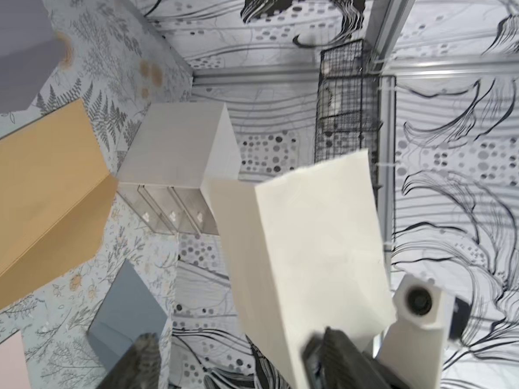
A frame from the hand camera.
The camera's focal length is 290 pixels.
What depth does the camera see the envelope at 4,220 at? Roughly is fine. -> 30 centimetres
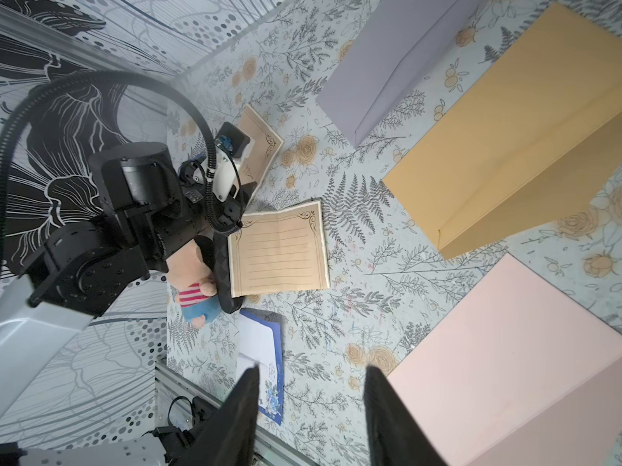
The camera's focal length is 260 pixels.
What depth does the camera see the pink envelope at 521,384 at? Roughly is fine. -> 26 centimetres
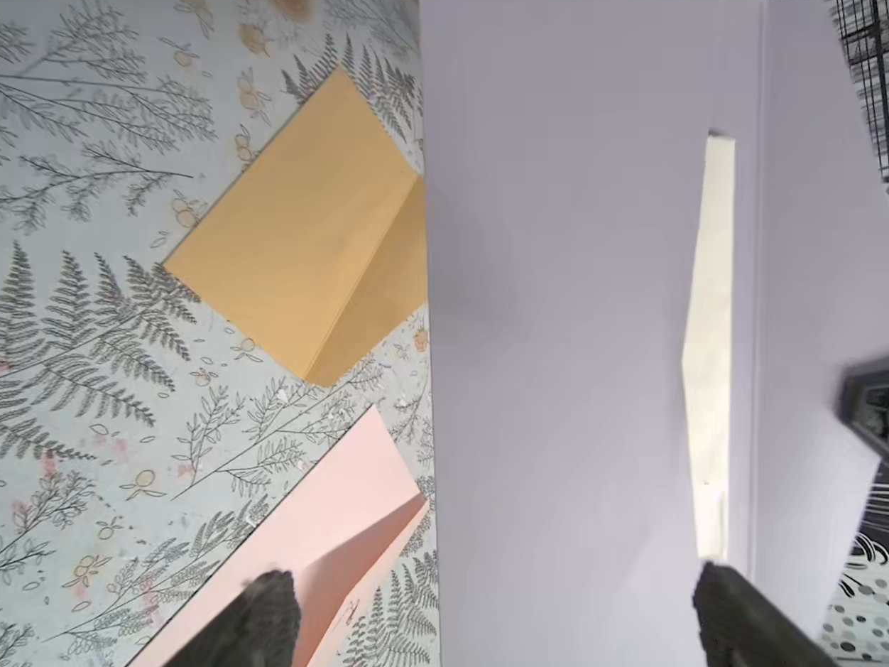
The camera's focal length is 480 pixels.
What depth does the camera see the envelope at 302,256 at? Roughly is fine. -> 35 centimetres
